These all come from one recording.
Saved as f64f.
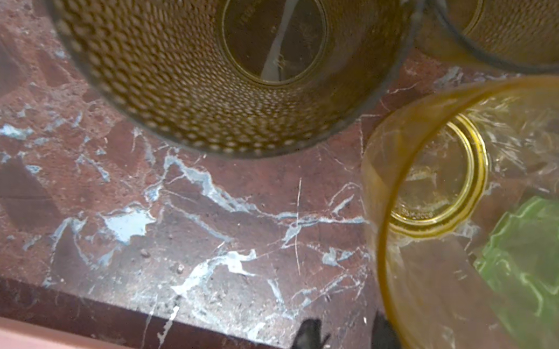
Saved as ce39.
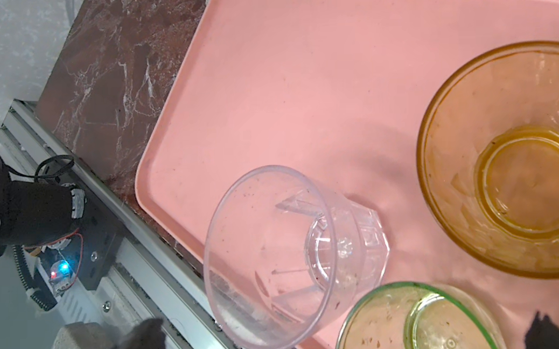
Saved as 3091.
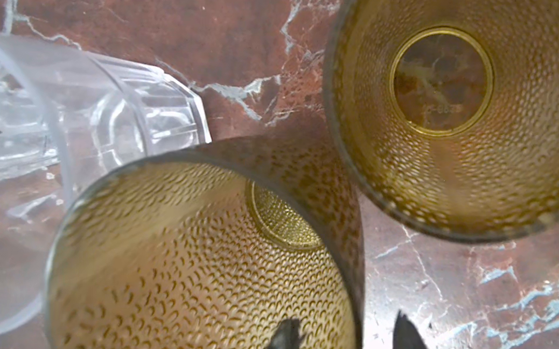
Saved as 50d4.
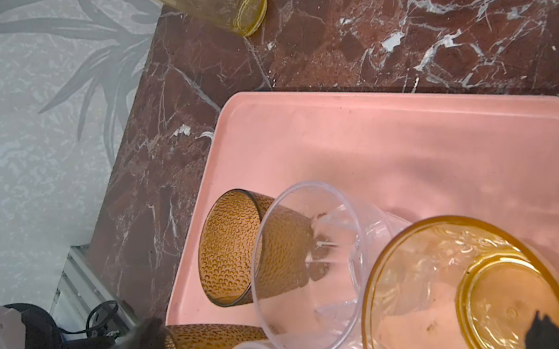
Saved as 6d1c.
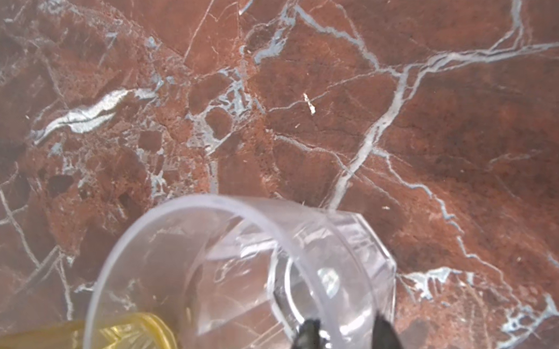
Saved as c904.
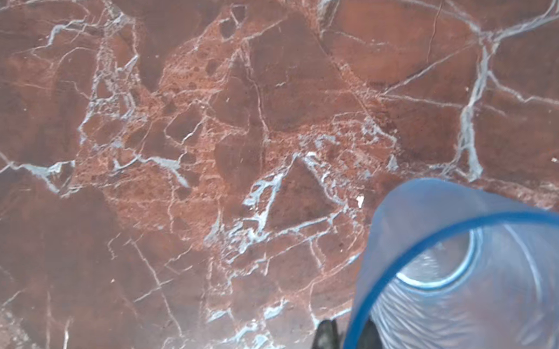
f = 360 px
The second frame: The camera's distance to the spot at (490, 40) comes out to nine inches.
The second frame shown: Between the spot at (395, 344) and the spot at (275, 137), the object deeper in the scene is the spot at (275, 137).
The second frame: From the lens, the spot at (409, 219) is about nine inches away.
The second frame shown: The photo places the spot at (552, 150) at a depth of seven inches.
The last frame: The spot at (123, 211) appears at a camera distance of ten inches.
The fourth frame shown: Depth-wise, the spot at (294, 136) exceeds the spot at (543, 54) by six inches.
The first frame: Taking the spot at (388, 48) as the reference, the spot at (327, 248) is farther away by four inches.
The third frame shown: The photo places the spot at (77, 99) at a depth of five inches.
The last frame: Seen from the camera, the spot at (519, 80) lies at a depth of eight inches.
